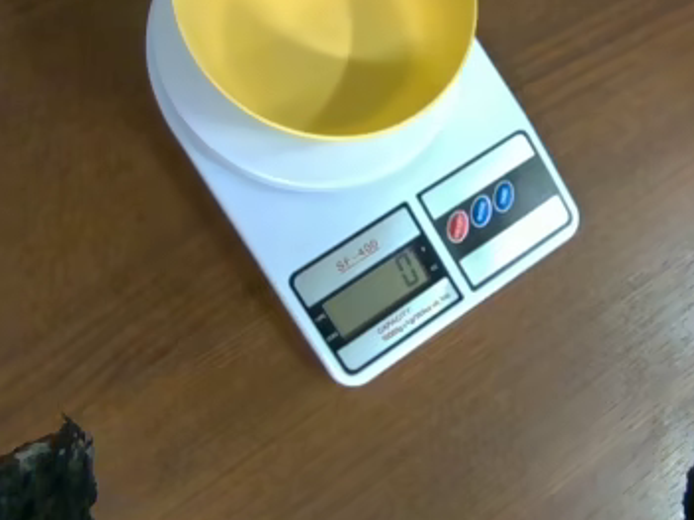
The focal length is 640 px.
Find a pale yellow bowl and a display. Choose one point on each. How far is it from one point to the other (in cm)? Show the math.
Pale yellow bowl: pixel (327, 2), depth ~ 29.3 cm
Display: pixel (396, 275), depth ~ 30.9 cm
Gap in the image plane ~ 12.9 cm
Depth gap = 30.9 - 29.3 = 1.6 cm
Distance = sqrt(gap in the image plane**2 + depth gap**2) = sqrt(12.9**2 + 1.6**2) = 13.0 cm
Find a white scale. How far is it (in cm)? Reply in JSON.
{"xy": [392, 222], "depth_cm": 30.9}
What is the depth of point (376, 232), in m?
0.31
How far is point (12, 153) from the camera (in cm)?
29.7
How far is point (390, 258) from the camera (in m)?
0.31
